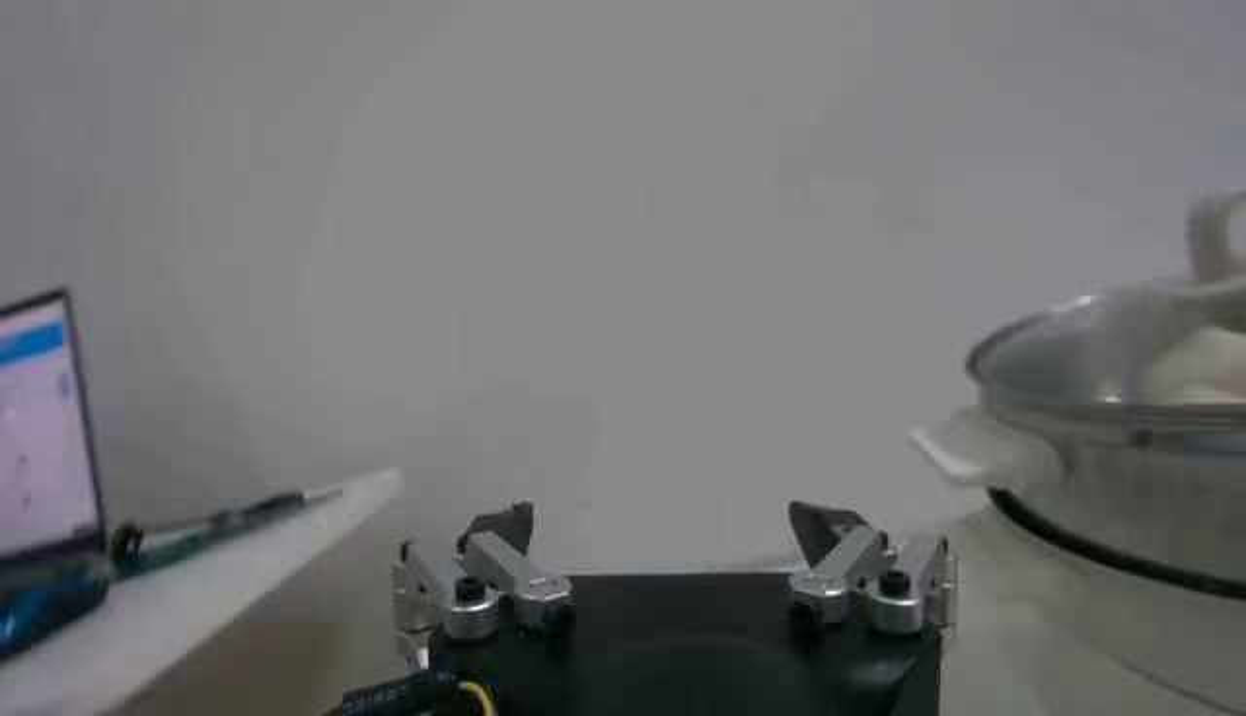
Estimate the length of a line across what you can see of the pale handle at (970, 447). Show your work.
Physical size ≈ 6.3 cm
Edge pixels: (919, 447), (1054, 447)
Size in the image = 1054 - 919 = 135 px
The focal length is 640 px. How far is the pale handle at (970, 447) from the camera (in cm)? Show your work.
Distance = focal length * physical size / size in the image = 640 * 6.3 / 135 = 29.9 cm
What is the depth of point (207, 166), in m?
0.669
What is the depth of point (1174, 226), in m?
0.559
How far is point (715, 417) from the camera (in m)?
0.641
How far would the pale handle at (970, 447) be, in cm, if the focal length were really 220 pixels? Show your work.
Distance = focal length * physical size / size in the image = 220 * 6.3 / 135 = 10.3 cm
